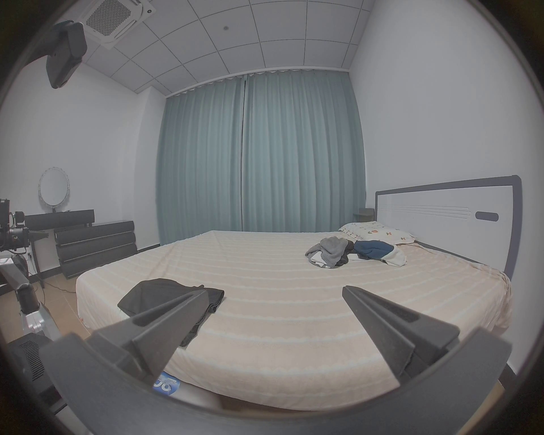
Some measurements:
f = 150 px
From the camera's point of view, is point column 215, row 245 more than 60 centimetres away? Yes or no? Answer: yes
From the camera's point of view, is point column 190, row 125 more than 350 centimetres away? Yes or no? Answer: no
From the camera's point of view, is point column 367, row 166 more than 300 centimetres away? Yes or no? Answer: no
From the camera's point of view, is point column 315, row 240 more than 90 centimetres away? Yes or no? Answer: yes
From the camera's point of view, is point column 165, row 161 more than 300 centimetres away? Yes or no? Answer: no
